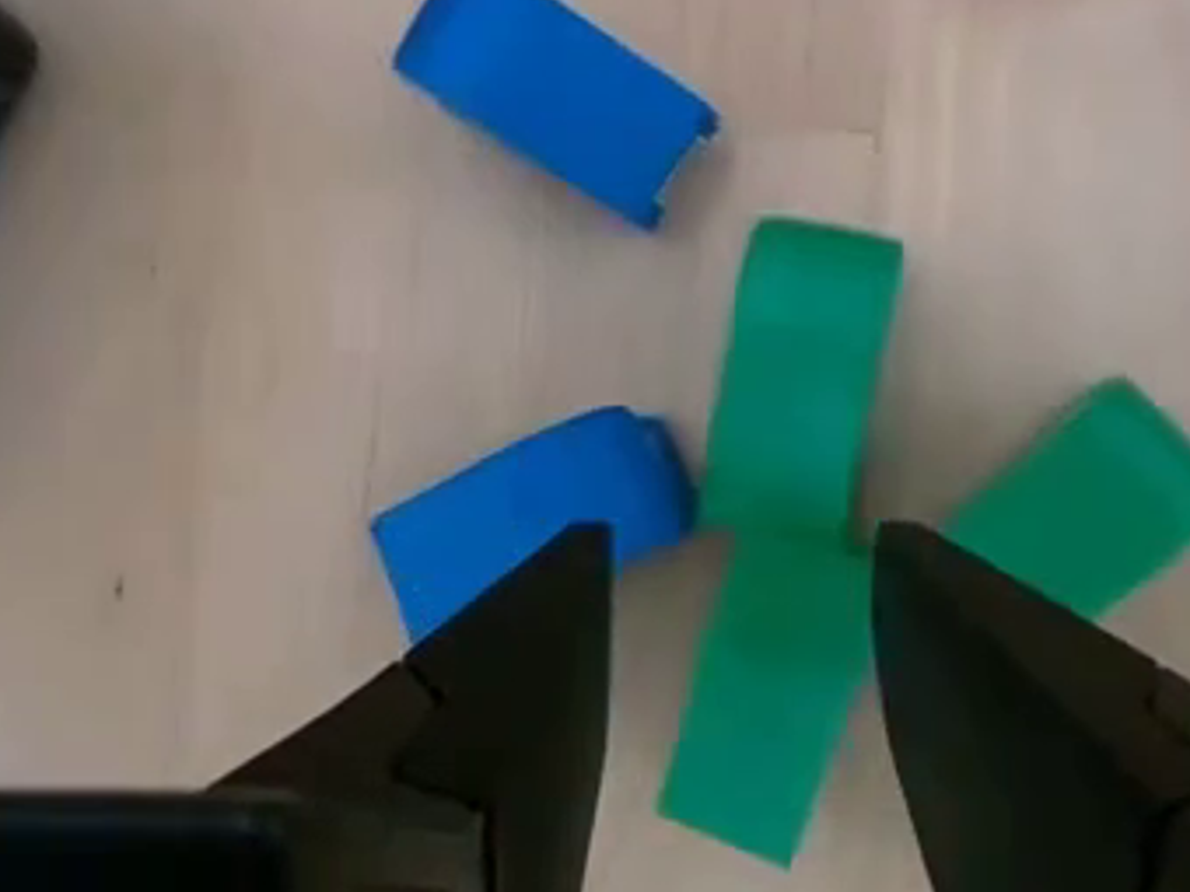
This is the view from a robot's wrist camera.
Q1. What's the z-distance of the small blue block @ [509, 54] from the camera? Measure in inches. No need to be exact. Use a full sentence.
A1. Seen from the camera, the small blue block @ [509, 54] lies at a depth of 5 in.

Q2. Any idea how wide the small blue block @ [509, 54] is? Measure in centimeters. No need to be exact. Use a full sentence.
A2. The breadth of the small blue block @ [509, 54] is about 2 cm.

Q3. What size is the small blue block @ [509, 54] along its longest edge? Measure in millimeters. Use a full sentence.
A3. Measured end to end, the small blue block @ [509, 54] is approximately 37 mm.

